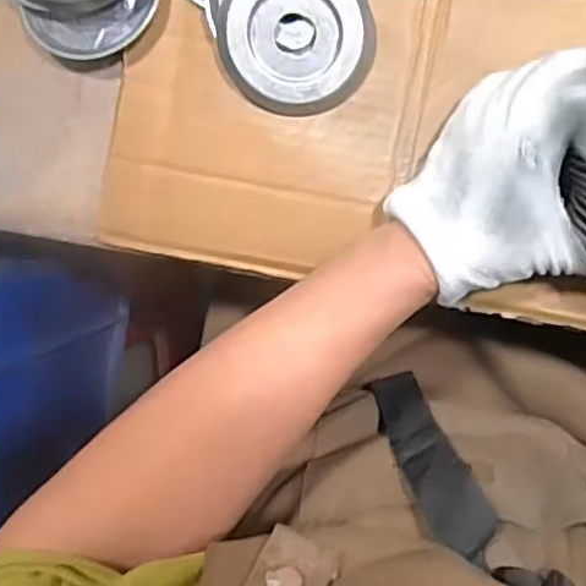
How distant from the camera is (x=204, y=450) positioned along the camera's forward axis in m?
0.329

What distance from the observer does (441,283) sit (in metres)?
0.340

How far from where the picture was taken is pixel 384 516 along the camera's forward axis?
1.257ft

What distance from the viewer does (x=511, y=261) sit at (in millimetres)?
334

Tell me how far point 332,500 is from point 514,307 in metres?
0.152

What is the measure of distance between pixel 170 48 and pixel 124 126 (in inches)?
2.13

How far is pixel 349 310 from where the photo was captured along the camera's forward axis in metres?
0.341

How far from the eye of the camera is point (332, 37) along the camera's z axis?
37.1cm

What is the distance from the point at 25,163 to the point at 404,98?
0.232m

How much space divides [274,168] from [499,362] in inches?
9.00

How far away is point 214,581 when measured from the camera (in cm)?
27.4

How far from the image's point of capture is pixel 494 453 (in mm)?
439

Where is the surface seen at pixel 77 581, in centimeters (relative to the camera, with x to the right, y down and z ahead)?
(-7.9, 10.8, 28.4)

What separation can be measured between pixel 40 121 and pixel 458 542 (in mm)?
334

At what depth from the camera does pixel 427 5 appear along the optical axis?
14.75 inches

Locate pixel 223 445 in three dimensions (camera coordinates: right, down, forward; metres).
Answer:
(-0.030, 0.069, 0.331)

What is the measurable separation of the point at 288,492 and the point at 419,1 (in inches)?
11.78

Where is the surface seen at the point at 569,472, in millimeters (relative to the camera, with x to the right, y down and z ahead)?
(168, 108, 408)
